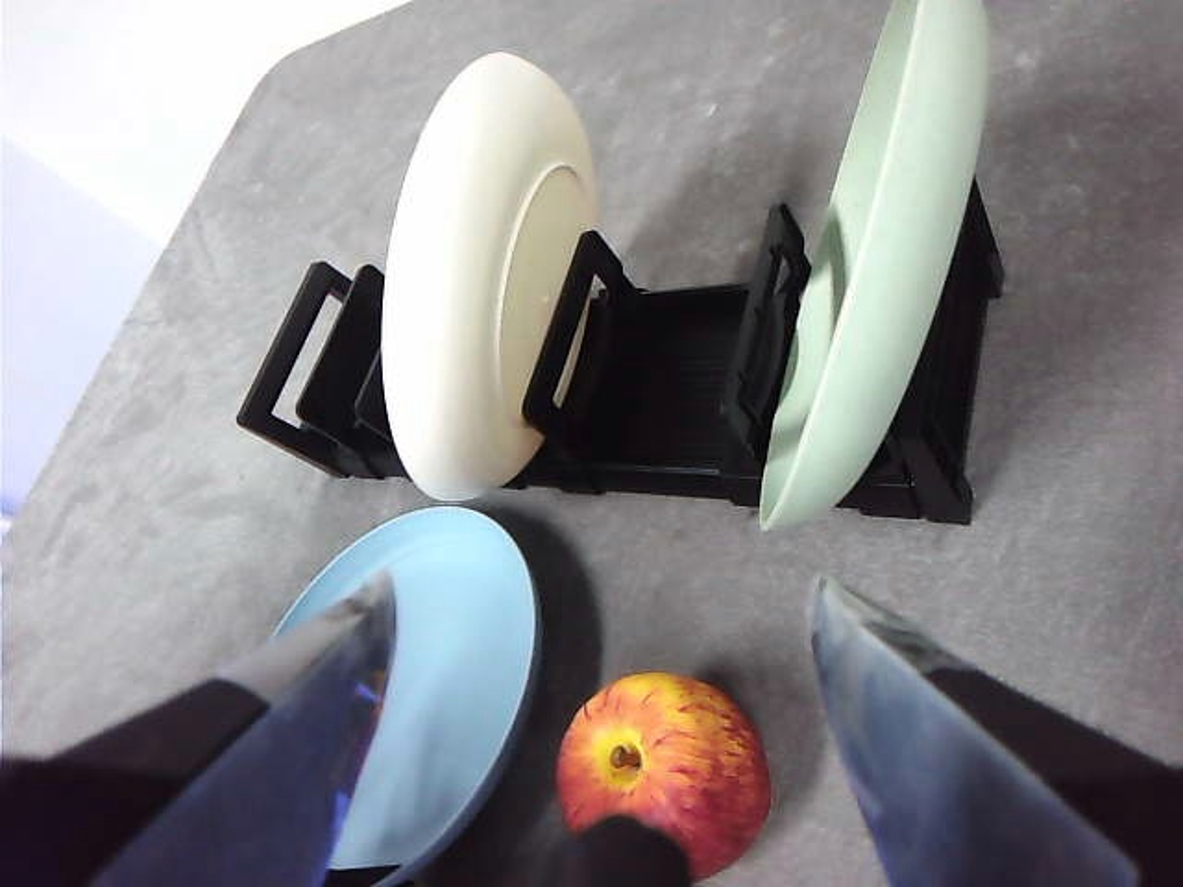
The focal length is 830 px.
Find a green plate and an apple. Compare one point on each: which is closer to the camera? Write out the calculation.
Green plate: pixel (871, 257), depth ~ 20.5 cm
Apple: pixel (666, 767), depth ~ 27.8 cm
Compare the depths: 20.5 < 27.8
Answer: green plate
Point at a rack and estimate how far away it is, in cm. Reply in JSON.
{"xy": [647, 398], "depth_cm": 44.0}
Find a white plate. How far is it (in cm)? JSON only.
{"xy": [485, 278], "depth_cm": 30.9}
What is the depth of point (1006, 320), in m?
0.36
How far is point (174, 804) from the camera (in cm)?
7.3
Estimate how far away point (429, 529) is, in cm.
45.8
